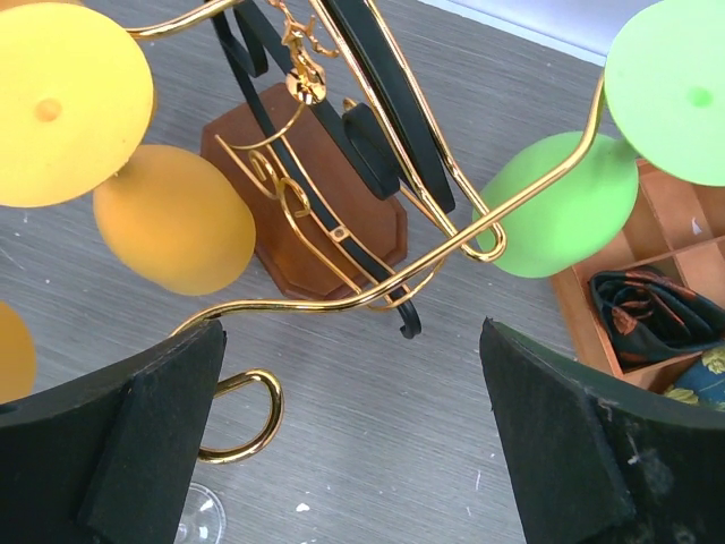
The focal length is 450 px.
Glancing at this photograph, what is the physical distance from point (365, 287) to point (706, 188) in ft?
1.118

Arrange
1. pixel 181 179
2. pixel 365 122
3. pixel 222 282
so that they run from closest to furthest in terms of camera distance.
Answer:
1. pixel 365 122
2. pixel 181 179
3. pixel 222 282

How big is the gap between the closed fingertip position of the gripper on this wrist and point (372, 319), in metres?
0.261

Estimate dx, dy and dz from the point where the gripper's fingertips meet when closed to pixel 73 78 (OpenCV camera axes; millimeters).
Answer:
(-95, -86, 1)

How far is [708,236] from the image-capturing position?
0.427 m

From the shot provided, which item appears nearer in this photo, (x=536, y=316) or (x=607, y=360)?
(x=607, y=360)

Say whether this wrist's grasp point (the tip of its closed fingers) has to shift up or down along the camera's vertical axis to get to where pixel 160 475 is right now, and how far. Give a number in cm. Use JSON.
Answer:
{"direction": "down", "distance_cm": 2.9}

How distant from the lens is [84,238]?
414 millimetres

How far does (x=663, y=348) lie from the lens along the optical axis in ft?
1.111

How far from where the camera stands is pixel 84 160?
146 millimetres

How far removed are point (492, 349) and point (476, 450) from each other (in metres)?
0.292

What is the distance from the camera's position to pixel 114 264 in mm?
410

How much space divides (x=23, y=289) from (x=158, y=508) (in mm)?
400

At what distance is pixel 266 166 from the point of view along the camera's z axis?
39.4 cm

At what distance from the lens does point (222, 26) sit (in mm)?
318

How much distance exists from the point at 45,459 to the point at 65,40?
0.493 ft

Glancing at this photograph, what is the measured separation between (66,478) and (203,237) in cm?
18.1

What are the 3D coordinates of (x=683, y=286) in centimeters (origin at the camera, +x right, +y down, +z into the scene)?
(27.5, 0.8, 36.9)

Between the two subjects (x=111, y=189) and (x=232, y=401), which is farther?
(x=232, y=401)

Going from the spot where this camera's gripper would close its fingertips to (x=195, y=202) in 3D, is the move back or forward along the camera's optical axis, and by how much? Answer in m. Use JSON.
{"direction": "forward", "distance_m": 0.081}

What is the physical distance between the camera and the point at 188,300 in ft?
1.335

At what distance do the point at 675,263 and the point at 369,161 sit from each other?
32.0cm

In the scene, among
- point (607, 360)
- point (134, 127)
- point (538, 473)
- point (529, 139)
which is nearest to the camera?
point (538, 473)

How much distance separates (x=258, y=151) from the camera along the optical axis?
40.8 centimetres

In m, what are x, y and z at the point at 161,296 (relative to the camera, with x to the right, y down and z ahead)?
(-0.179, 0.018, 0.406)

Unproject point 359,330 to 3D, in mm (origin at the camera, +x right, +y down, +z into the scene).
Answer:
(3, 48, 407)
